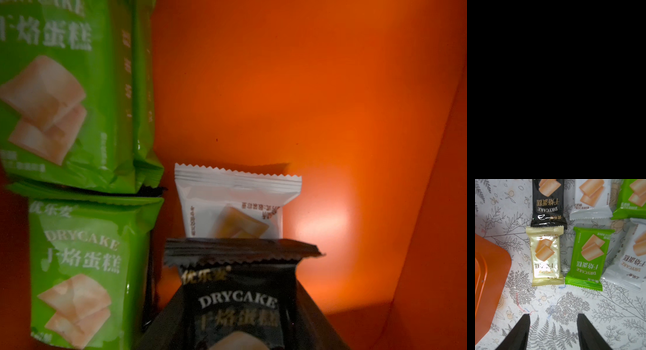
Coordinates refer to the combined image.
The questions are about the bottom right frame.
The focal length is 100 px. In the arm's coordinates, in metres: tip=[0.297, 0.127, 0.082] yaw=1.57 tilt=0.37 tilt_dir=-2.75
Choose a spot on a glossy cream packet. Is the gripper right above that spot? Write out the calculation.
Glossy cream packet: at (546, 255)
Spot straight below the gripper: (559, 291)
Gap right in the image ≈ -0.019 m
Gap up in the image ≈ 0.056 m
Image right, in the arm's axes = (cos(yaw), sin(yaw)) = (cos(1.57), sin(1.57)) = (0.001, 1.000)
Image up, in the arm's axes = (-sin(yaw), cos(yaw)) = (-1.000, 0.001)
Move = gap right * image right + gap up * image up = -0.019 * (0.001, 1.000) + 0.056 * (-1.000, 0.001) = (-0.056, -0.019) m
New position = tip + move = (0.297, 0.127) + (-0.056, -0.019) = (0.241, 0.108) m
Distance to move = sqrt((-0.056)^2 + (-0.019)^2) = 0.059 m
Lined up (within 0.02 m)? 0.059 >= 0.02, so no
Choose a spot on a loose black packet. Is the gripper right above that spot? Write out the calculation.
Loose black packet: at (548, 203)
Spot straight below the gripper: (559, 291)
Gap right in the image ≈ -0.015 m
Gap up in the image ≈ 0.120 m
Image right, in the arm's axes = (cos(yaw), sin(yaw)) = (cos(1.57), sin(1.57)) = (0.001, 1.000)
Image up, in the arm's axes = (-sin(yaw), cos(yaw)) = (-1.000, 0.001)
Move = gap right * image right + gap up * image up = -0.015 * (0.001, 1.000) + 0.120 * (-1.000, 0.001) = (-0.120, -0.015) m
New position = tip + move = (0.297, 0.127) + (-0.120, -0.015) = (0.177, 0.112) m
Distance to move = sqrt((-0.120)^2 + (-0.015)^2) = 0.121 m
Lined up (within 0.02 m)? 0.121 >= 0.02, so no
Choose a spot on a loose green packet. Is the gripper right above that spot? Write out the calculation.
Loose green packet: at (588, 257)
Spot straight below the gripper: (559, 291)
Gap right in the image ≈ 0.040 m
Gap up in the image ≈ 0.055 m
Image right, in the arm's axes = (cos(yaw), sin(yaw)) = (cos(1.57), sin(1.57)) = (0.001, 1.000)
Image up, in the arm's axes = (-sin(yaw), cos(yaw)) = (-1.000, 0.001)
Move = gap right * image right + gap up * image up = 0.040 * (0.001, 1.000) + 0.055 * (-1.000, 0.001) = (-0.055, 0.040) m
New position = tip + move = (0.297, 0.127) + (-0.055, 0.040) = (0.242, 0.167) m
Distance to move = sqrt((-0.055)^2 + 0.040^2) = 0.068 m
Lined up (within 0.02 m)? 0.068 >= 0.02, so no
